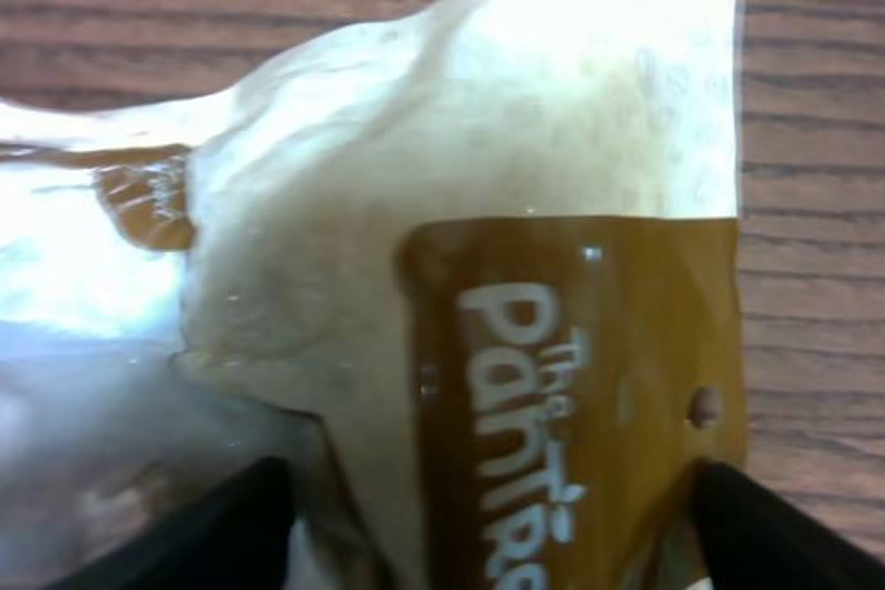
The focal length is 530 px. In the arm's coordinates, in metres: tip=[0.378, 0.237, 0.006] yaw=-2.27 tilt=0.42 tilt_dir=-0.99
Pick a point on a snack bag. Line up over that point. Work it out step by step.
Snack bag: pixel (363, 267)
Where the gripper would land: (497, 488)
Gap right in the image ≈ -0.023 m
Gap up in the image ≈ 0.038 m
Image right, in the arm's axes = (cos(yaw), sin(yaw)) = (cos(-2.27), sin(-2.27)) = (-0.644, -0.765)
Image up, in the arm's axes = (-sin(yaw), cos(yaw)) = (0.765, -0.644)
Move = gap right × image right + gap up × image up = -0.023 × (-0.644, -0.765) + 0.038 × (0.765, -0.644) = (0.044, -0.007) m
Target = tip + move = (0.378, 0.237) + (0.044, -0.007) = (0.422, 0.230) m
Length of the move = √(0.044² + (-0.007)²) = 0.045 m
Lined up before moving (within 0.02 m)? 0.045 ≥ 0.02, so no
